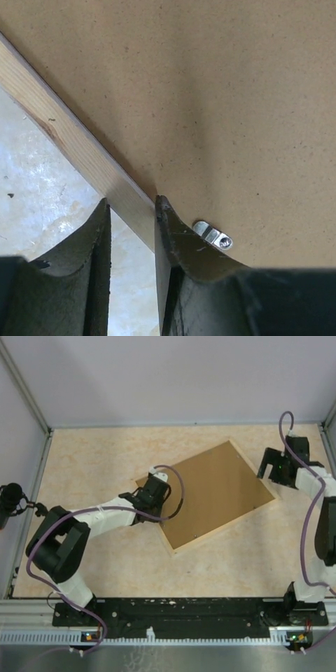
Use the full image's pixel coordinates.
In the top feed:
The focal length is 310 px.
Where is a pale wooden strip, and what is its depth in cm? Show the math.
Position in the image: (41, 111)
Edge pixels: (36, 121), (60, 99)
Span in pixels = √((60 − 36)² + (121 − 99)²) = 33 px
True span ≈ 1.6 cm
Distance from the camera = focal length × true span / span in pixels = 310 × 1.6 / 33 = 15.0 cm
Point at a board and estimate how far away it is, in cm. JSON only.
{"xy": [269, 100], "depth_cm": 14.7}
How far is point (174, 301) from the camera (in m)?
0.080
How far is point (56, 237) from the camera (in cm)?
17.9
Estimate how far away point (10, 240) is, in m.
0.182
